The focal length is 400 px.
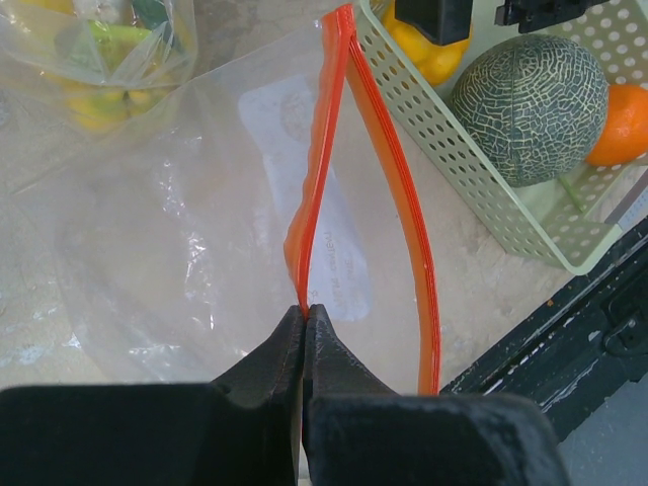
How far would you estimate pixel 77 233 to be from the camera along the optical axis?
0.306m

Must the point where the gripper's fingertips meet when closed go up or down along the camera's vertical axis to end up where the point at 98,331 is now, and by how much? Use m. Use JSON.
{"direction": "down", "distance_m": 0.044}

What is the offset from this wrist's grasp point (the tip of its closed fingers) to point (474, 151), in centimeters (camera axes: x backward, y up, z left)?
(-15.2, 9.8, -11.9)

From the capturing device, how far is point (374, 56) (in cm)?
30.3

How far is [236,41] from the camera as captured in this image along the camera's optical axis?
0.327 meters

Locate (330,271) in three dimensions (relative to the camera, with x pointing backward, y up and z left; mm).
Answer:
(-363, -23, -1)

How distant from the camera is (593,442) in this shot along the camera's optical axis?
17.87 inches

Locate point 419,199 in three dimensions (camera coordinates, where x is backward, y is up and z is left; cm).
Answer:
(-38.1, 4.5, -8.7)

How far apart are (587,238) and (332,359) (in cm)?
35.1

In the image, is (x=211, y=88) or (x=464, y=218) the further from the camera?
(x=464, y=218)

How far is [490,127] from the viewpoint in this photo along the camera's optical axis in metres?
0.294

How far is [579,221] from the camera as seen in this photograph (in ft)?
1.230

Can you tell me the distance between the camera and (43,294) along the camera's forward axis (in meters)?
0.302

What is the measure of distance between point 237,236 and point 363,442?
0.319 m

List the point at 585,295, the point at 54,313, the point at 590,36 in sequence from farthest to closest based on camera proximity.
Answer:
1. the point at 585,295
2. the point at 590,36
3. the point at 54,313

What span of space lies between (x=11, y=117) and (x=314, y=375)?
335 mm

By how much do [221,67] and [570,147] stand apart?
0.919 ft

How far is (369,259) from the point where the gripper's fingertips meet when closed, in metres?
0.229

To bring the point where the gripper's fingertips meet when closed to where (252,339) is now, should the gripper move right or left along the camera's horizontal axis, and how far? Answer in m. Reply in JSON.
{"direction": "left", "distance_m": 0.060}

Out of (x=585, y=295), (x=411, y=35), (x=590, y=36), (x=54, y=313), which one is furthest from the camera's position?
(x=585, y=295)

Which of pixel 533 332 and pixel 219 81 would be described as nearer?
pixel 219 81

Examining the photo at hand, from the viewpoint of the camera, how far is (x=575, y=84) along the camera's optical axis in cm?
27.0

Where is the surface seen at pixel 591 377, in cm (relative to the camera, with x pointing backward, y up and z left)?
(-44.6, -15.0, -30.1)

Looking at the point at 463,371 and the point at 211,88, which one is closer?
the point at 211,88

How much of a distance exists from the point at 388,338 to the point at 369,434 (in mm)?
365

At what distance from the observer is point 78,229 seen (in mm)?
306

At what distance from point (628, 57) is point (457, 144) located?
21.1cm
